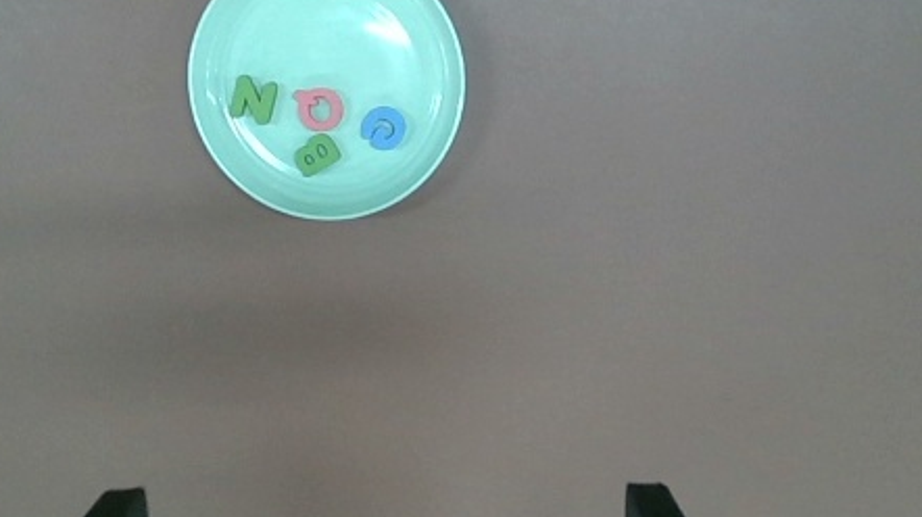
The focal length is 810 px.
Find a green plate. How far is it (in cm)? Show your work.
Pixel: (326, 61)
Edge pixels: (204, 141), (449, 19)
Apparent span = sqrt((449 - 204)^2 + (141 - 19)^2) = 274 px
True span: about 19.8 cm
Depth = focal length * true span / apparent span = 810 * 19.8 / 274 = 58.5 cm
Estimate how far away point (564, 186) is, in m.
0.612
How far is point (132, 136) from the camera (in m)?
0.613
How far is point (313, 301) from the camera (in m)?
0.631
